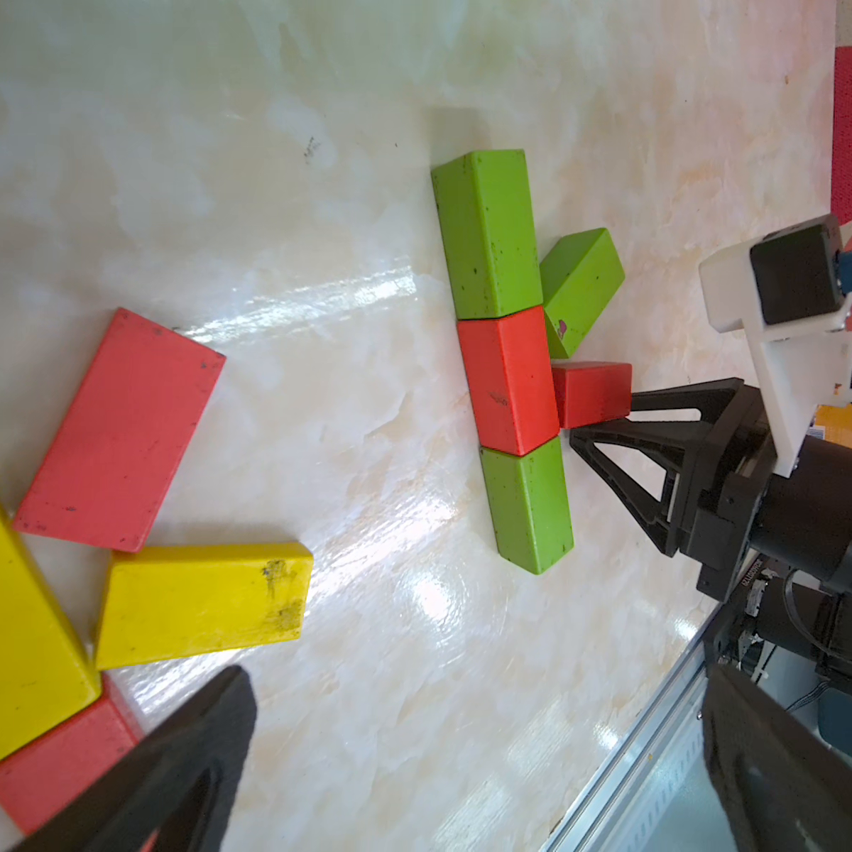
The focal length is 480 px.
how far ahead along the gripper direction is the angled green block seen at 579,270
[A] 2 in [B] 3 in [C] 14 in [D] 7 in
D
Up or down, in the image from the gripper's camera, to point the fingers at the red block seen at 96,495?
[A] down [B] up
B
Estimate how much forward motion is left before the fingertips draw level with the red block seen at 96,495.
[A] 6 in [B] 3 in [C] 2 in [D] 10 in
C
Checking alignment with the angled green block seen at 579,270: does the arm go left or right?
[A] left [B] right
B
Operator check: the red block seen at 96,495 left or right of TCP?
[A] left [B] right
A
End effector frame, image vertical: up or down toward the angled green block seen at 579,270?
[A] down [B] up
B
